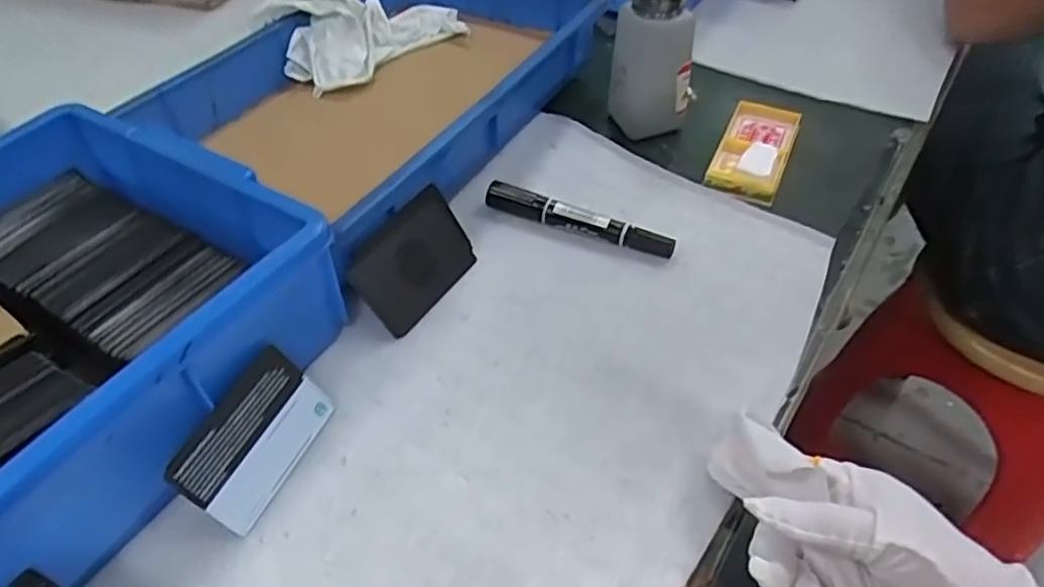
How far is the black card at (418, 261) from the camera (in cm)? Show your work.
Edge pixels: (367, 304), (455, 216)
Real size across the view: about 8.6 cm
Size in pixels = sqrt((455 - 367)^2 + (304 - 216)^2) = 124 px
Focal length: about 680 px
Depth = focal length * real size / size in pixels = 680 * 8.6 / 124 = 47.2 cm
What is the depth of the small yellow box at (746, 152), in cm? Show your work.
Edge pixels: (769, 105), (736, 195)
Real size across the view: about 7.9 cm
Size in pixels = sqrt((769 - 736)^2 + (195 - 105)^2) = 96 px
Depth = focal length * real size / size in pixels = 680 * 7.9 / 96 = 56.0 cm
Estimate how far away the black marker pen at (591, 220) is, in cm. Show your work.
Edge pixels: (487, 191), (674, 252)
Real size across the view: about 14.4 cm
Size in pixels = sqrt((674 - 487)^2 + (252 - 191)^2) = 197 px
Depth = focal length * real size / size in pixels = 680 * 14.4 / 197 = 49.7 cm
